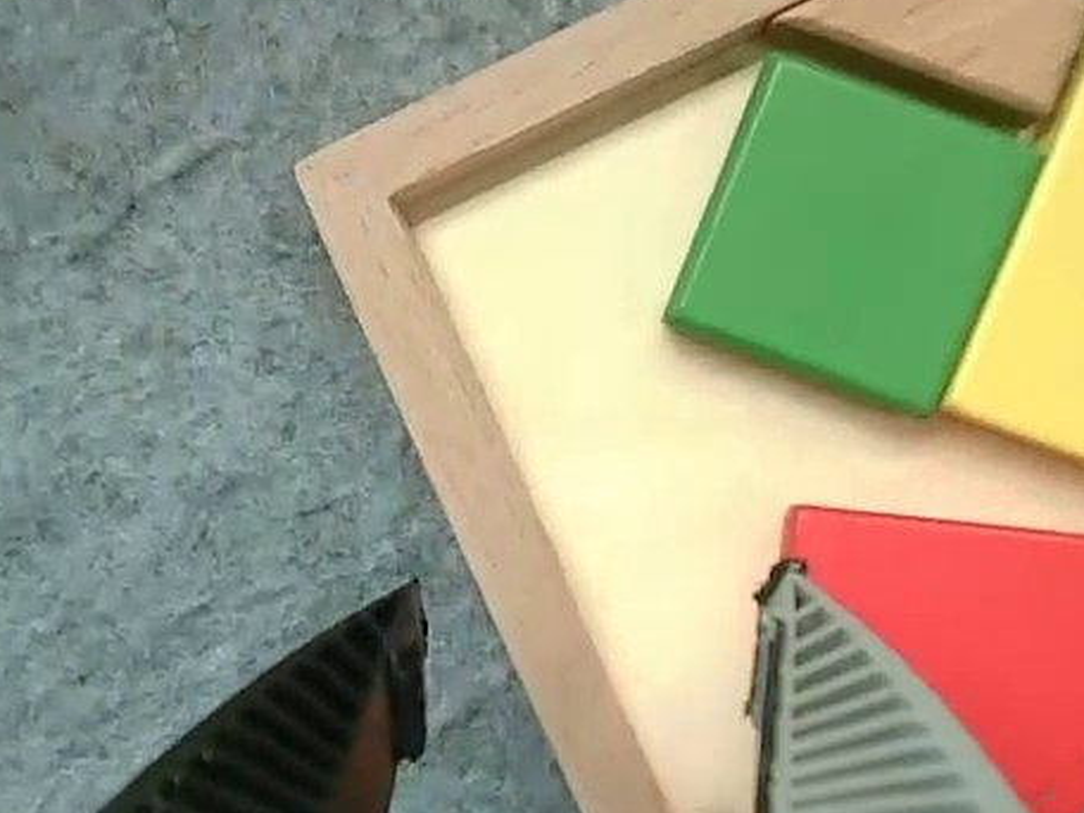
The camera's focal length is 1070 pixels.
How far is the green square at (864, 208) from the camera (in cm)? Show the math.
Physical size ≈ 3.5 cm
Endpoints: (802, 371), (907, 96)
Apparent size = sqrt((907 - 802)^2 + (371 - 96)^2) = 294 px
Distance from the camera = focal length * physical size / apparent size = 1070 * 3.5 / 294 = 12.7 cm
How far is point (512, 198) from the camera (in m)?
0.14
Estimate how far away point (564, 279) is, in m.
0.14
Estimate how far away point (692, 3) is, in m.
0.14
